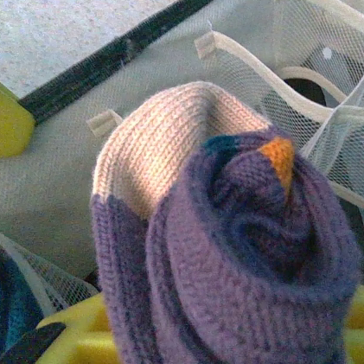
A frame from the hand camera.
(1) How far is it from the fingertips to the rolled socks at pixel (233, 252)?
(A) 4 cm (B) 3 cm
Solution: (A) 4 cm
